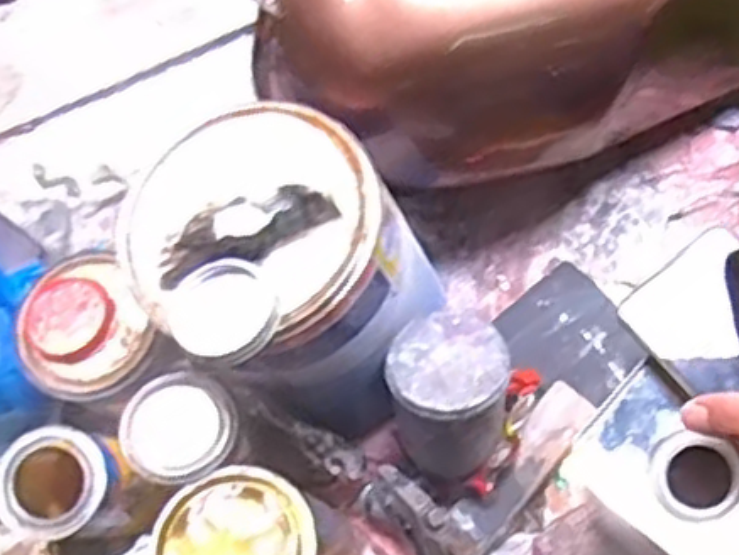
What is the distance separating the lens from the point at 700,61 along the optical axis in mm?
817

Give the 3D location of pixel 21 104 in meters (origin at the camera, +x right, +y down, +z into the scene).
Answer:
(-0.568, -0.288, 1.830)

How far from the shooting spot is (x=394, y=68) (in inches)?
27.83

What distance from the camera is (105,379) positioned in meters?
0.716

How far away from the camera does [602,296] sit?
2.556ft

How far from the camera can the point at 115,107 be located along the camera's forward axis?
0.934 meters

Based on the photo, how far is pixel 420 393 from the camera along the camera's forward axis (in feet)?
2.102

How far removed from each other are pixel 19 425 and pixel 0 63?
1.206 meters

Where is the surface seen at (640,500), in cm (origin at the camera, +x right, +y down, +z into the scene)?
(13.8, 11.4, 49.0)

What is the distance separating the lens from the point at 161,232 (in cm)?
64.5

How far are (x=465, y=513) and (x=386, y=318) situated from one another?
0.176 metres

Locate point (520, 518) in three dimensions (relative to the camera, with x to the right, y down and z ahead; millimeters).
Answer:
(115, 183, 740)

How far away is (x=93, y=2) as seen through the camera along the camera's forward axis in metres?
1.888

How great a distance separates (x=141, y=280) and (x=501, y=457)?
0.283m

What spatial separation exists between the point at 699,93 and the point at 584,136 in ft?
0.371

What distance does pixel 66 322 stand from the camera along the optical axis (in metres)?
0.722
